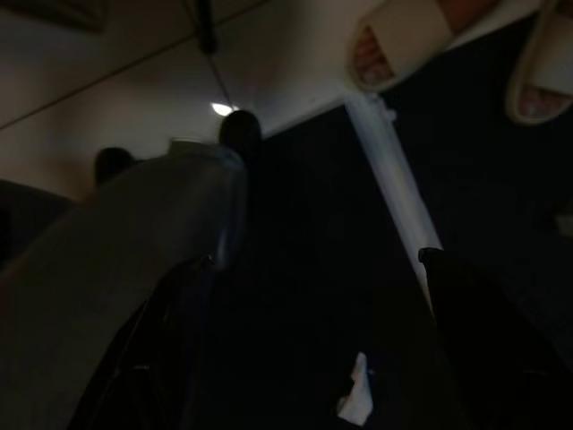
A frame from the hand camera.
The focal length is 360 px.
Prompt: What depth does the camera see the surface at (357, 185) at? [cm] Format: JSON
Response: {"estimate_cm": 57.0}

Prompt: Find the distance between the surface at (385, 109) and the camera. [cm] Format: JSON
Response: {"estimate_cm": 52.8}

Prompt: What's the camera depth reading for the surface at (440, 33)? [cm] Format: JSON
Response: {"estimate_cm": 46.7}

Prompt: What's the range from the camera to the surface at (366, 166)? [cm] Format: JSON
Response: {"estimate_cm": 56.3}

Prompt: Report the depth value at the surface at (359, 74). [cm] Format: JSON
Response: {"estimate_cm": 50.4}

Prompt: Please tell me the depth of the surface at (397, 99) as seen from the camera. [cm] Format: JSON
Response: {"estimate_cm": 52.5}

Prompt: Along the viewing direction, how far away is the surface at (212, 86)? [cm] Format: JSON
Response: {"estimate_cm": 53.8}

